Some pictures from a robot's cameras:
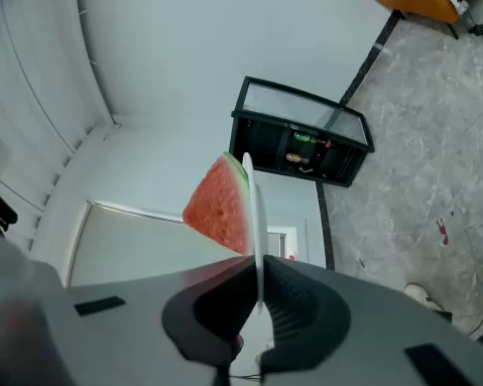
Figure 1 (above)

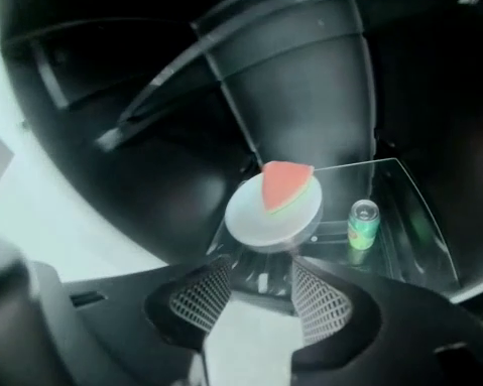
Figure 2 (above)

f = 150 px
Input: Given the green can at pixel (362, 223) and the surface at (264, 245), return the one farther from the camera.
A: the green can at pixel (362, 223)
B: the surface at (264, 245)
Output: A
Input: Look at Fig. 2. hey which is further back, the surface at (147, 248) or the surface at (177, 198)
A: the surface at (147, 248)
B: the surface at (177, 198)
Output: B
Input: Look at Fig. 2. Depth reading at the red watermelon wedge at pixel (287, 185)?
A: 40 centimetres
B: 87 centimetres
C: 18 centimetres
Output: C
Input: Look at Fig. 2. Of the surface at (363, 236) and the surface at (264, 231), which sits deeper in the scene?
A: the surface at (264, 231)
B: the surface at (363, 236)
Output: B
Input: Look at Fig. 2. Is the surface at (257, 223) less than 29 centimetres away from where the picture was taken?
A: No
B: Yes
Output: B
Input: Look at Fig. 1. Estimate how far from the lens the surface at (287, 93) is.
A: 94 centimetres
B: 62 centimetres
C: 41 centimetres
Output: A
